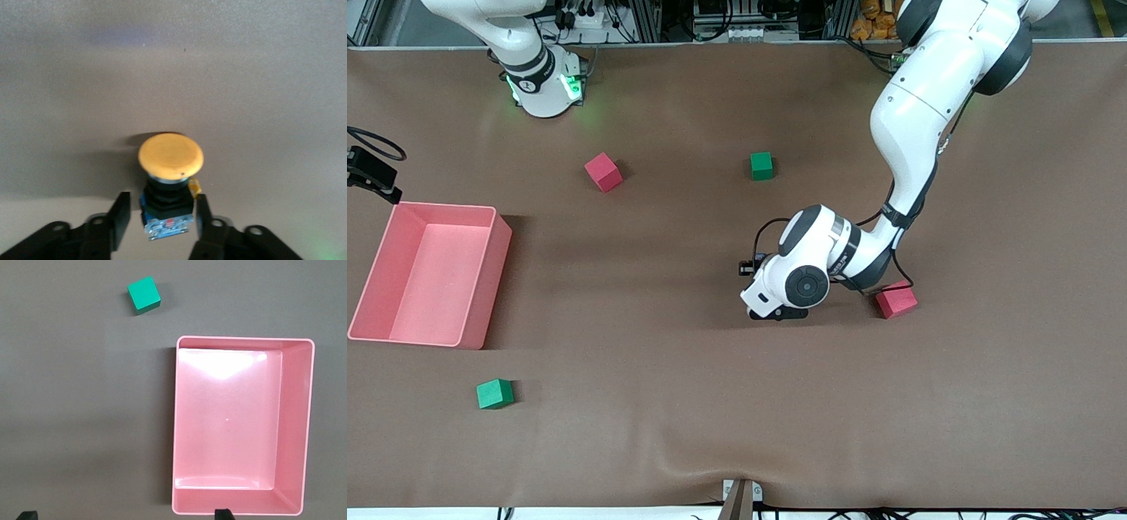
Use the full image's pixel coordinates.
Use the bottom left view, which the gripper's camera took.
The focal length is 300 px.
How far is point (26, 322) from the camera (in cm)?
61.0
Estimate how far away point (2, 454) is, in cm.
63.8
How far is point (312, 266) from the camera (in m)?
0.598
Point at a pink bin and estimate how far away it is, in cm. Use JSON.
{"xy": [304, 427], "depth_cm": 54.3}
